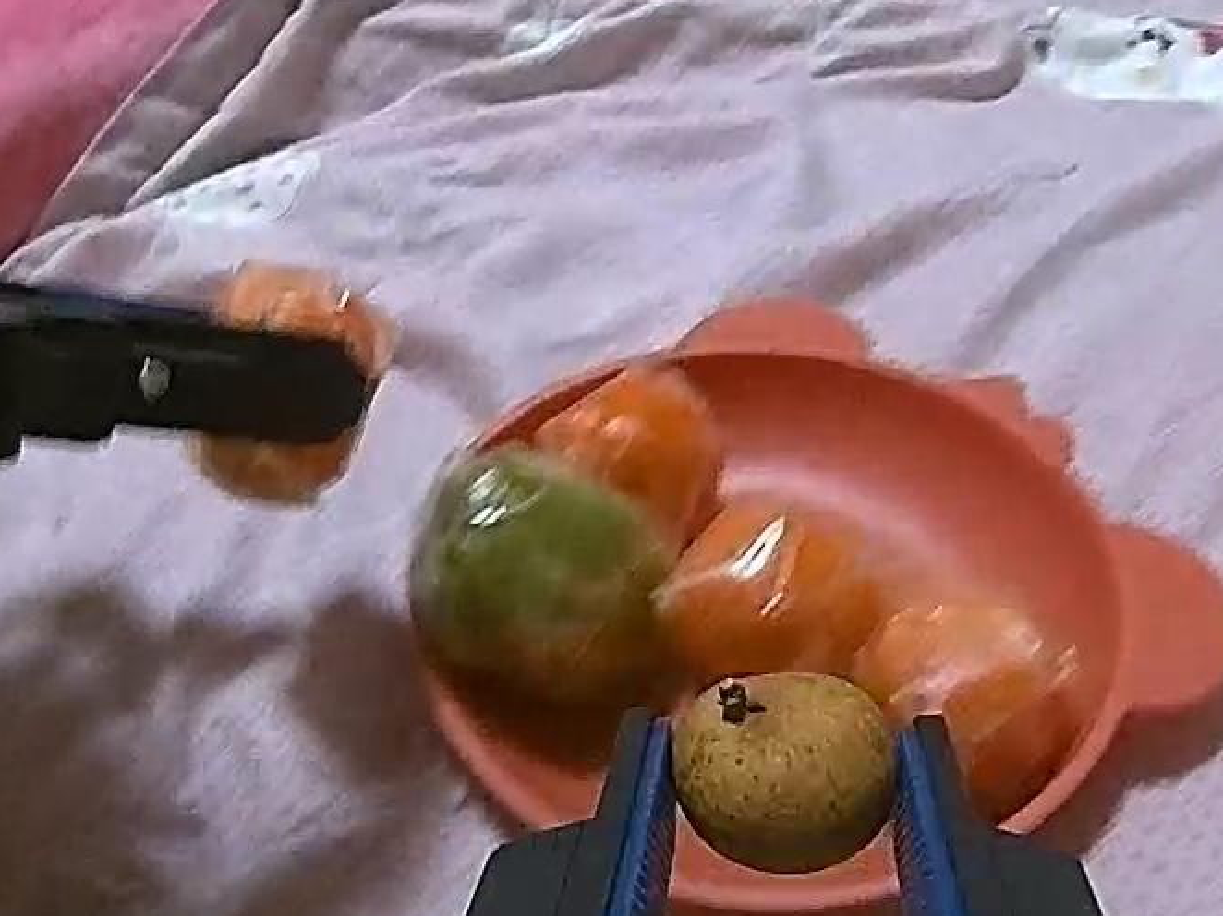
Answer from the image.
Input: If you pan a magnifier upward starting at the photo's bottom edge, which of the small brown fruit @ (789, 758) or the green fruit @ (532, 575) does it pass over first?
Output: the small brown fruit
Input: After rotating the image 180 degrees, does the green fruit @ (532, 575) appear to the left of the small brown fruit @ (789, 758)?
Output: no
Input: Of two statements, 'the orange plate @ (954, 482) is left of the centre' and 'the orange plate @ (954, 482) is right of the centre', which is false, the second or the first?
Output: the first
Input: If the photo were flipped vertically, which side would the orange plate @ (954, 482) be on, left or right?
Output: right
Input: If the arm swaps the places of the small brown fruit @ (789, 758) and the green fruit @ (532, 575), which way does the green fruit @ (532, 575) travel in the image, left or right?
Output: right
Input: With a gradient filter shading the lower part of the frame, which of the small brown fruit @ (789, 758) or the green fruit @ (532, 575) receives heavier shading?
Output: the small brown fruit
